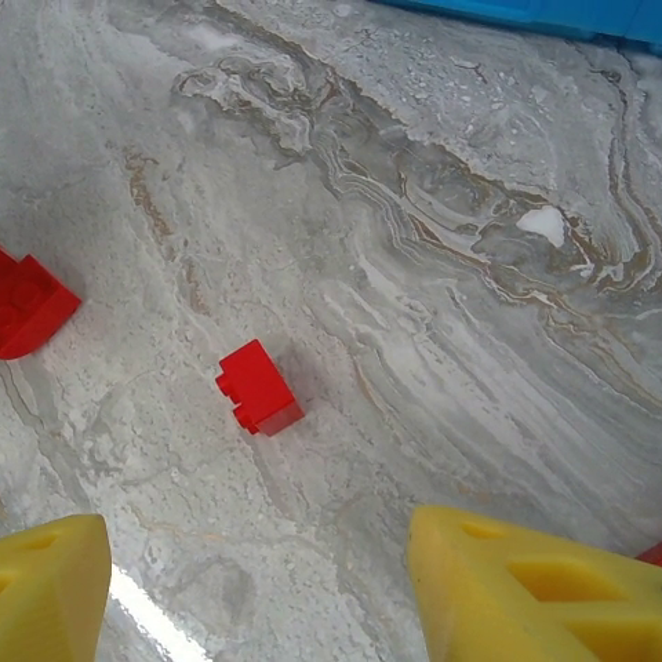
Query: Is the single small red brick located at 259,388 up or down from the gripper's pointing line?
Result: Down
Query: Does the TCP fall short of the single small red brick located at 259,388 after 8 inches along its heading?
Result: No
